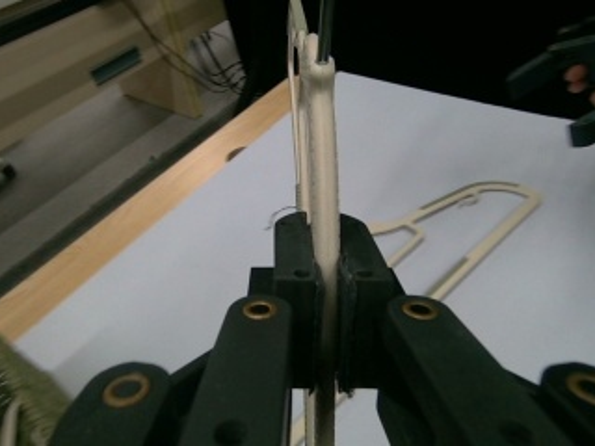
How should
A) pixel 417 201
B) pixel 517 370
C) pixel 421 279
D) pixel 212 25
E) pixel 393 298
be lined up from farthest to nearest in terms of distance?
pixel 212 25
pixel 417 201
pixel 421 279
pixel 517 370
pixel 393 298

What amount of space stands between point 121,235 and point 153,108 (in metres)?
1.586

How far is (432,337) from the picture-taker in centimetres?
6.6

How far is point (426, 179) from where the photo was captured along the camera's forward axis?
19.81 inches

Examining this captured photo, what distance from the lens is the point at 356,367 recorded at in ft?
0.272

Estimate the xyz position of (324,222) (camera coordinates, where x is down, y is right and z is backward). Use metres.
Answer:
(0.000, 0.006, -0.089)

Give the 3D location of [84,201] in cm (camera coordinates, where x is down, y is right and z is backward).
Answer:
(-8.2, -81.7, -150.2)

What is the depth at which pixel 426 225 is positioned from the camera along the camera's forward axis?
45.2 centimetres

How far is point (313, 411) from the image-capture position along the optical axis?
0.303ft

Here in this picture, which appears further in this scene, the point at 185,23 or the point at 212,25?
the point at 212,25

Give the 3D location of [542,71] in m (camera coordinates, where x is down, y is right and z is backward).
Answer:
(-0.133, 0.213, -0.362)

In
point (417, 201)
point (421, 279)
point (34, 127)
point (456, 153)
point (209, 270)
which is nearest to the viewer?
point (421, 279)

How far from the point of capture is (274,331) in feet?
0.217

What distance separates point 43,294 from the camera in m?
0.463

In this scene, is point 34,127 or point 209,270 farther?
point 34,127

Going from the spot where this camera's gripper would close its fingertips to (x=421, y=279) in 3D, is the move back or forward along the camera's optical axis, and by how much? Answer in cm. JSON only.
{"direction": "forward", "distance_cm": 29.0}

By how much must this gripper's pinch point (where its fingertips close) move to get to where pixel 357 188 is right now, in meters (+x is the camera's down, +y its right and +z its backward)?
(-0.050, 0.071, -0.391)

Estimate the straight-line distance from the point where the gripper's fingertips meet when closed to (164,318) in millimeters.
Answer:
333

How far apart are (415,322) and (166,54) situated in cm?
174.4

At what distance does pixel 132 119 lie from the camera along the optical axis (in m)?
1.874

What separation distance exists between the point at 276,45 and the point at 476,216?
4.021ft

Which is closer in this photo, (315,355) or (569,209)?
(315,355)

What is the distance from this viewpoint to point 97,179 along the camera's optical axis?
5.217 feet

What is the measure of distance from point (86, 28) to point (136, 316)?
50.46 inches

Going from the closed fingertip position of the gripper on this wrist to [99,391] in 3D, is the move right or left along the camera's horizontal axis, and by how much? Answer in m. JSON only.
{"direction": "left", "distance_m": 0.031}

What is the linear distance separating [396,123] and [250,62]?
44.79 inches
